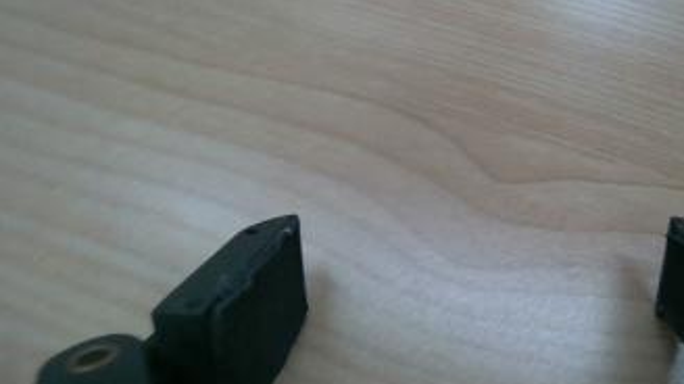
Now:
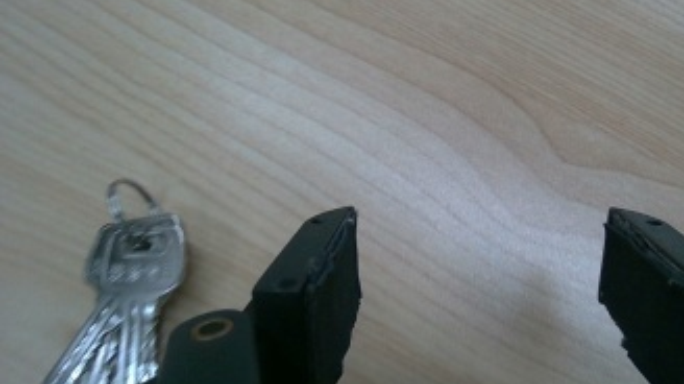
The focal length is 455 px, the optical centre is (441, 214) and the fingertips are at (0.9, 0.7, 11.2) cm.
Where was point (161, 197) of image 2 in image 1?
out of view
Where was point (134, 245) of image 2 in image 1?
out of view
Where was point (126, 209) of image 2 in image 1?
out of view
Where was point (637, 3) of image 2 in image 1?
[540, 0]
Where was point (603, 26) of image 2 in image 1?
[510, 28]
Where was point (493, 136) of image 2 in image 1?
[405, 167]
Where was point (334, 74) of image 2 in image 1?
[198, 129]
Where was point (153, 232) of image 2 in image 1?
out of view
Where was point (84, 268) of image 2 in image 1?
out of view
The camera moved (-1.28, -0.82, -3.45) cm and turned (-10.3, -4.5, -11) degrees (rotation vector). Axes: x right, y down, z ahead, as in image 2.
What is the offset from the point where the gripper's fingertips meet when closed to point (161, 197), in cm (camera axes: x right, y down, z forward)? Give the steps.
Match in image 1: out of view, so can't triangulate
Depth ~ 14.4 cm
Right of the camera = (x - centre x) * depth / focal length = (161 - 441) * 14.4 / 455 = -8.9 cm
Down from the camera = (y - centre y) * depth / focal length = (197 - 214) * 14.4 / 455 = -0.5 cm
Offset = (right, down, depth) - fingertips = (-8.9, -0.5, 14.4) - (0.9, 0.7, 11.2) = (-9.8, -1.2, 3.2) cm
Is that point where the fingertips would close? no
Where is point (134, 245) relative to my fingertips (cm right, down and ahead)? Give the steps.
Match in image 1: out of view, so can't triangulate
Depth ~ 13.0 cm
Right of the camera = (x - centre x) * depth / focal length = (134 - 441) * 13.0 / 455 = -8.8 cm
Down from the camera = (y - centre y) * depth / focal length = (245 - 214) * 13.0 / 455 = 0.9 cm
Offset = (right, down, depth) - fingertips = (-8.8, 0.9, 13.0) - (0.9, 0.7, 11.2) = (-9.7, 0.2, 1.8) cm
Is that point where the fingertips would close? no
